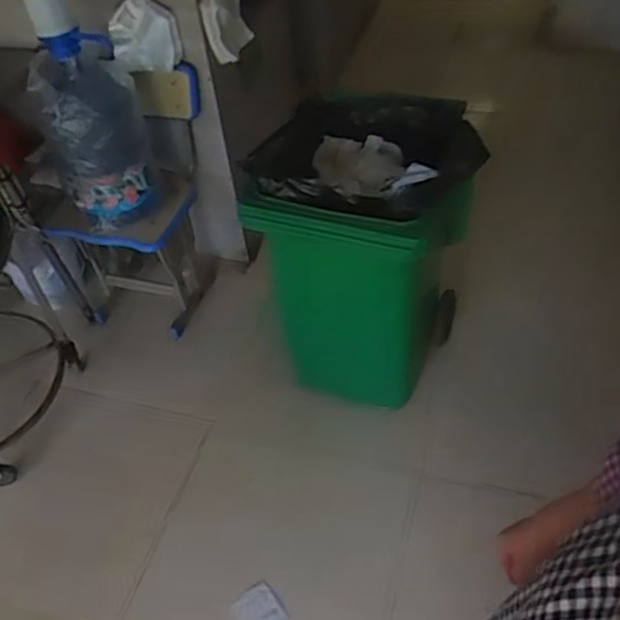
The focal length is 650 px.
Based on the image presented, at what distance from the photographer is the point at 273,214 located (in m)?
1.43

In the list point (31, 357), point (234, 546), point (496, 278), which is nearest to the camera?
point (234, 546)

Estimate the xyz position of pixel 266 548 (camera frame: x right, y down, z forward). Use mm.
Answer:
(-105, 579, 1587)

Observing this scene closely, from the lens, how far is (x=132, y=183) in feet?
5.92

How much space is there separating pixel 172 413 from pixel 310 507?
0.52 m

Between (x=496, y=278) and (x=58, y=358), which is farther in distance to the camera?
(x=496, y=278)

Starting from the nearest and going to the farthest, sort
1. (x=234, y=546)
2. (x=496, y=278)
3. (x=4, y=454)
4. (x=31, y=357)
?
(x=234, y=546)
(x=4, y=454)
(x=31, y=357)
(x=496, y=278)

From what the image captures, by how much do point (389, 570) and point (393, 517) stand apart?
0.406 feet

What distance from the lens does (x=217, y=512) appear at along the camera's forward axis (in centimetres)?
165.1

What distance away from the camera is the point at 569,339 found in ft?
7.17

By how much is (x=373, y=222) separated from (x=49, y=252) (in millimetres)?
1191

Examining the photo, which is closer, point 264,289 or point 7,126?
point 7,126

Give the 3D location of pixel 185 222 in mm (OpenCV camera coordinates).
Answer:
(-375, -264, 1961)

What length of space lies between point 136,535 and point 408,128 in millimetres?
1263

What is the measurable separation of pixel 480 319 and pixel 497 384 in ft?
0.76

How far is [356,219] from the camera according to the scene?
138.5 cm

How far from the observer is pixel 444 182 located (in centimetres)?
148.3

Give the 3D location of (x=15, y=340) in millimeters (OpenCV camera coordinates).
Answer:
(-889, 91, 1963)

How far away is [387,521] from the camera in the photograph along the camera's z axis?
1600 millimetres

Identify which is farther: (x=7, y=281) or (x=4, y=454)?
(x=7, y=281)

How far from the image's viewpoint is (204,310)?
2.20m

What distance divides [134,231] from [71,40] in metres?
0.51

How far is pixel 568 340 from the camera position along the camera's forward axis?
7.169ft
